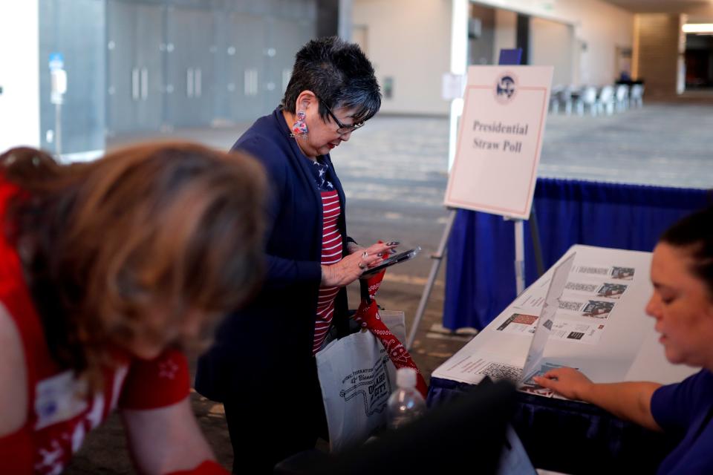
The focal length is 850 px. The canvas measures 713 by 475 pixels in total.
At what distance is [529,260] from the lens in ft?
15.1

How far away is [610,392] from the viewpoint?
175cm

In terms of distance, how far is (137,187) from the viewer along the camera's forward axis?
84 cm

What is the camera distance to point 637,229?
4.34 meters

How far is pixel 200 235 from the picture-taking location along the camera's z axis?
829mm

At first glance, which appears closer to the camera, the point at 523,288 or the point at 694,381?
the point at 694,381

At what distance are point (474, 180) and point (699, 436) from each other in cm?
286

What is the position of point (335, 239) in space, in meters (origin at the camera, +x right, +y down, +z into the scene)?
(-0.06, 0.00, 2.27)

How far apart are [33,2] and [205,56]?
810cm

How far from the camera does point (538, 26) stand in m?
29.4

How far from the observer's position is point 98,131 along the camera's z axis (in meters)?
11.8

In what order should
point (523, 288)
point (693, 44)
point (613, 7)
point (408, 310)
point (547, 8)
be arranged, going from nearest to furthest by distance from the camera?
point (523, 288) < point (408, 310) < point (547, 8) < point (613, 7) < point (693, 44)

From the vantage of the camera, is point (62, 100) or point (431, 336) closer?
point (431, 336)

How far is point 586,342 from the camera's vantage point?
2230 millimetres

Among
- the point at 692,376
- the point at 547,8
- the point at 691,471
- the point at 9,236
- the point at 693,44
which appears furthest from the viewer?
the point at 693,44

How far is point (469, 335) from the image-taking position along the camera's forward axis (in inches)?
186

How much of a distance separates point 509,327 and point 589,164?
1056cm

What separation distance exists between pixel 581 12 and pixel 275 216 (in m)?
28.4

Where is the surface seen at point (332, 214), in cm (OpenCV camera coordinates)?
(-6, -6, 223)

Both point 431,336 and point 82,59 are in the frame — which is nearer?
point 431,336

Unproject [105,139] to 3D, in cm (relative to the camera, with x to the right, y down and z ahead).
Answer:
(-398, -155, 1352)

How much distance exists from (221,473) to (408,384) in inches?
15.8

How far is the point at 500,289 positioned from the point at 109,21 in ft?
42.2
